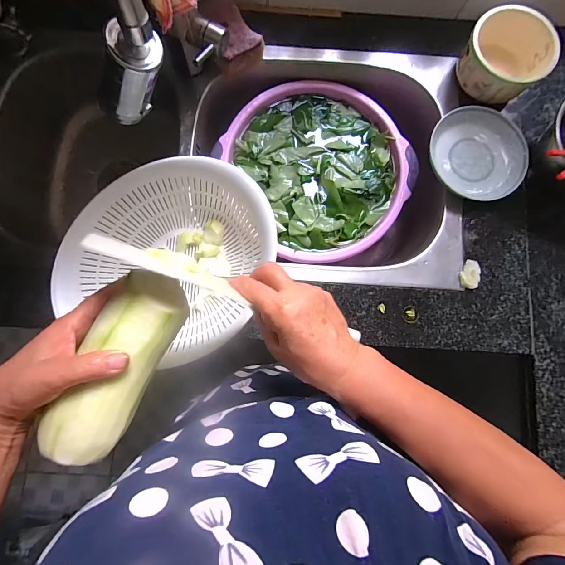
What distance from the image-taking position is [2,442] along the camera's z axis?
272 mm

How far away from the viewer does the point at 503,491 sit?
10.32 inches

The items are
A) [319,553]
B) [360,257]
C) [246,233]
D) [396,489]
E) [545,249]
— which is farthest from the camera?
[360,257]

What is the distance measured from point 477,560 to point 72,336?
33.4 cm

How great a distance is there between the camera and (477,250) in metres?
0.529

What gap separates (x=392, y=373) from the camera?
29.5cm

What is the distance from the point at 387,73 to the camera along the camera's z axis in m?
0.558

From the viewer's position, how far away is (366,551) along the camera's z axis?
18.5cm

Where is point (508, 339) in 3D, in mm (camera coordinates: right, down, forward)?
(341, 85, 511)

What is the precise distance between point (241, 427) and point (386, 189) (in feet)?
1.536

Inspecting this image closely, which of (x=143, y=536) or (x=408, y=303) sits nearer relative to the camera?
(x=143, y=536)

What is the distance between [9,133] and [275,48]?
18.81 inches

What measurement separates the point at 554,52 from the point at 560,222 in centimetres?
25.4

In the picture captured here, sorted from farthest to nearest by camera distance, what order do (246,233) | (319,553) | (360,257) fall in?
1. (360,257)
2. (246,233)
3. (319,553)

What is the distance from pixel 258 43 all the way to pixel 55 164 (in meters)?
0.448

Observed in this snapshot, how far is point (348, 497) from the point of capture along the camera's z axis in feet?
0.670

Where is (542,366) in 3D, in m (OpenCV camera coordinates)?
(0.388, 0.124, 0.507)

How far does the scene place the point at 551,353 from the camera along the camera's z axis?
51.0cm

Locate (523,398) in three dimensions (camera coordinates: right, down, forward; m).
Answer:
(0.365, 0.174, 0.515)

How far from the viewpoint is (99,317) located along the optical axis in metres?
0.295

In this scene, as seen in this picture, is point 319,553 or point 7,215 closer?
point 319,553

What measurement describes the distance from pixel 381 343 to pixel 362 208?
234mm

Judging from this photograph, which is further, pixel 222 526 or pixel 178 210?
pixel 178 210
